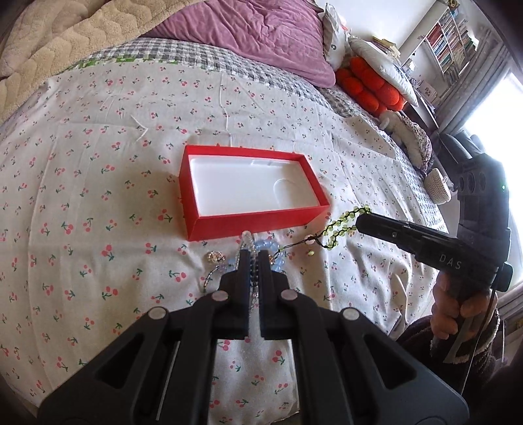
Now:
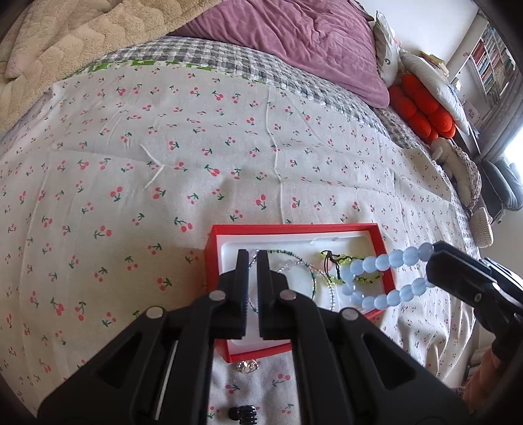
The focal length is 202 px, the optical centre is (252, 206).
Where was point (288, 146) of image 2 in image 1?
[236, 114]
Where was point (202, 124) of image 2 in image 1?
[173, 102]
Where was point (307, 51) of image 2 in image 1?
[257, 43]
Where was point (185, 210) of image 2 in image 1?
[165, 152]
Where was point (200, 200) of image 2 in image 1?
[175, 147]
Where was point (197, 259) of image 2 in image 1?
[174, 181]
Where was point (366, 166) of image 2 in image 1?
[303, 128]
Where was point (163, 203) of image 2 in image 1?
[150, 148]
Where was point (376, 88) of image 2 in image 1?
[321, 71]
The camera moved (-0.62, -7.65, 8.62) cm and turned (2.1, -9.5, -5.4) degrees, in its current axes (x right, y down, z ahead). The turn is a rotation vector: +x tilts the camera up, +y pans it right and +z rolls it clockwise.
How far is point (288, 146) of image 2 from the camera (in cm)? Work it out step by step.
Match in image 1: (236, 114)
Lens distortion: too large to triangulate
Estimated depth ≈ 26.8 cm
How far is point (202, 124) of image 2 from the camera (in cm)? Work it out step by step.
Match in image 1: (173, 102)
Lens distortion: too large to triangulate
Estimated depth ≈ 23.2 cm
